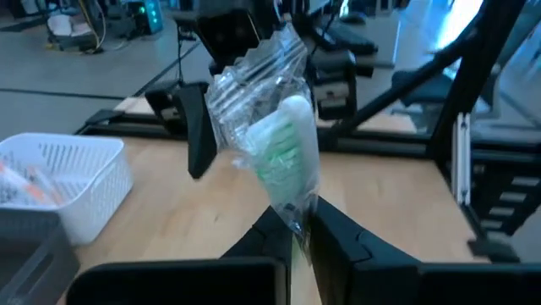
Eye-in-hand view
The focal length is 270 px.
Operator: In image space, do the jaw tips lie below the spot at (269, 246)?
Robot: No.
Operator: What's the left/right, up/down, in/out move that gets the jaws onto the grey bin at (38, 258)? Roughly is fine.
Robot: It needs 25 cm to the left, 14 cm down and 13 cm forward.
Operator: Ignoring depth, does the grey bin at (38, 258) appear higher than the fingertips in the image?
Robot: No.
